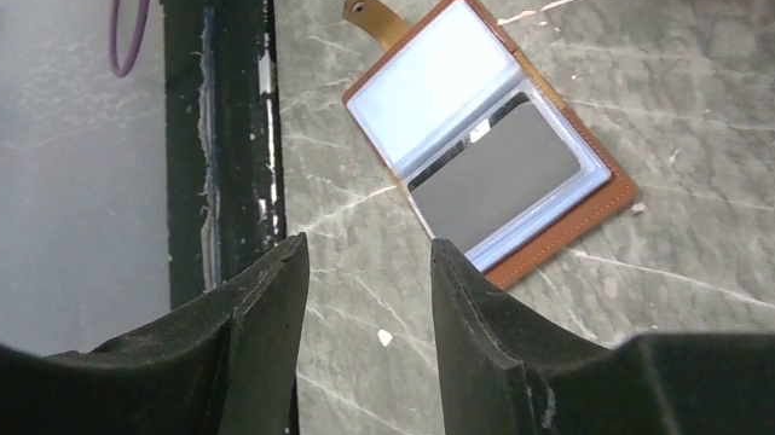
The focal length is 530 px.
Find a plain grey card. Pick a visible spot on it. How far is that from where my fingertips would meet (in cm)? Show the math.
Where the fingertips would meet: at (366, 249), depth ~ 14.9 cm
Plain grey card: at (518, 162), depth ~ 27.6 cm
Ahead = object depth - fingertip depth = 27.6 - 14.9 = 12.7 cm
Right of the fingertips ~ 7.5 cm
Down from the fingertips ~ -3.0 cm
Total distance = sqrt(ahead**2 + right**2 + down**2) = sqrt(12.7**2 + 7.5**2 + (-3.0)**2) = 15.1 cm
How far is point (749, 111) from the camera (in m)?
0.234
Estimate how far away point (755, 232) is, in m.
0.228
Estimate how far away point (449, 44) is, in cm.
30.5
